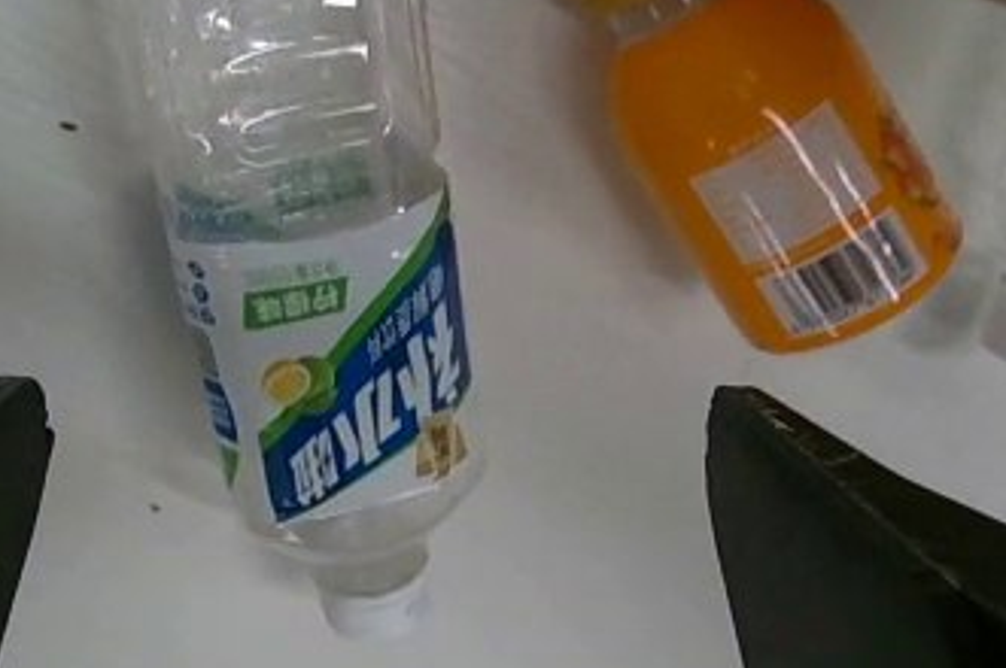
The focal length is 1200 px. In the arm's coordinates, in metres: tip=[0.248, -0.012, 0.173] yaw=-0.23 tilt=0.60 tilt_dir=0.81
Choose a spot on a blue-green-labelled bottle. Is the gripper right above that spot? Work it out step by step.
Blue-green-labelled bottle: pixel (314, 326)
Going straight down, the gripper lands at: (217, 176)
Offset right in the picture ≈ 0.018 m
Offset up in the picture ≈ -0.034 m
Picture right, in the arm's axes = (cos(yaw), sin(yaw)) = (cos(-0.23), sin(-0.23)) = (0.974, -0.228)
Picture up, in the arm's axes = (-sin(yaw), cos(yaw)) = (0.228, 0.974)
Move = offset right * picture right + offset up * picture up = 0.018 * (0.974, -0.228) + (-0.034) * (0.228, 0.974) = (0.010, -0.037) m
New position = tip + move = (0.248, -0.012) + (0.010, -0.037) = (0.258, -0.049) m
Length of the move = sqrt(0.010^2 + (-0.037)^2) = 0.038 m
Lined up (within 0.02 m)? 0.038 >= 0.02, so no
